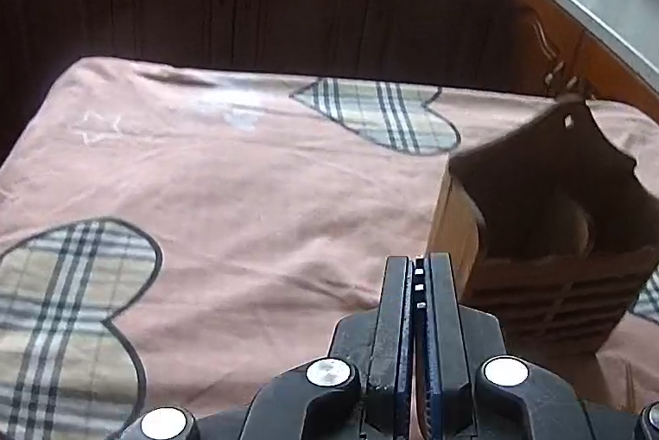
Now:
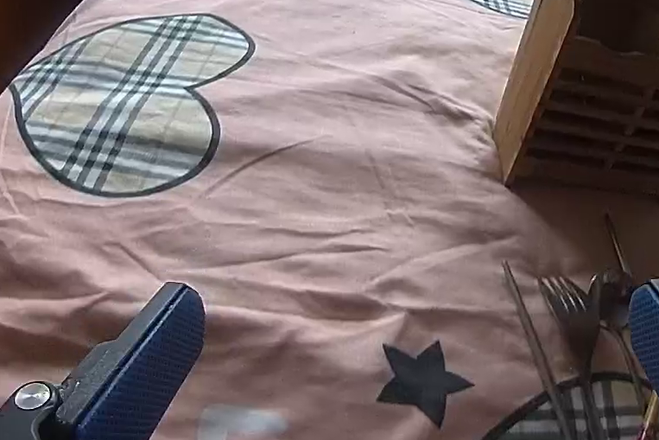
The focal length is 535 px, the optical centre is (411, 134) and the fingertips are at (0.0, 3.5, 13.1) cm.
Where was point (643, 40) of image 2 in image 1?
[557, 239]
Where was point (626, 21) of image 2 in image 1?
[536, 209]
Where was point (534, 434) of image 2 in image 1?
out of view
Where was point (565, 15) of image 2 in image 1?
[470, 239]
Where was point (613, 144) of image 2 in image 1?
[535, 330]
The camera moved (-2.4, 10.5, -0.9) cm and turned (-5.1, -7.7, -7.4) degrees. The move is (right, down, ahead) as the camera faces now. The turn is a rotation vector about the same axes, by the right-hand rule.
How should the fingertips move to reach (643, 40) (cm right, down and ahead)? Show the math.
In image 1: (557, 239)
Lens distortion: noticeable, but triangulation still works here
With the camera's turn undone = (557, 239) rotated by (5.1, 7.7, 7.4) degrees = (622, 217)
Disparity in y = 217 - 40 = 177 px
Pixels from centre = 217 - 134 = 83 px
Depth = (focal length · move down - pixels from centre · move ahead) / disparity = (535 · 10.5 - 83 · (-0.9)) / 177 = (5617.5 - (-74.7)) / 177 = 5692.2 / 177 = 32.2 cm
Right of the camera ≈ 15.2 cm
Down from the camera ≈ -6.1 cm
Offset = (right, down, depth) - fingertips = (15.2, -6.1, 32.2) - (0.0, 3.5, 13.1) = (15.2, -9.6, 19.1) cm
Would the fingertips close on that exact spot? no
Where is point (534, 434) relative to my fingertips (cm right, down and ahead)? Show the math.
In image 1: out of view, so can't triangulate
Estimated depth ≈ 21.9 cm
Right of the camera ≈ 5.8 cm
Down from the camera ≈ 14.2 cm
Offset = (right, down, depth) - fingertips = (5.8, 14.2, 21.9) - (0.0, 3.5, 13.1) = (5.8, 10.7, 8.8) cm
Would the fingertips close on that exact spot? no
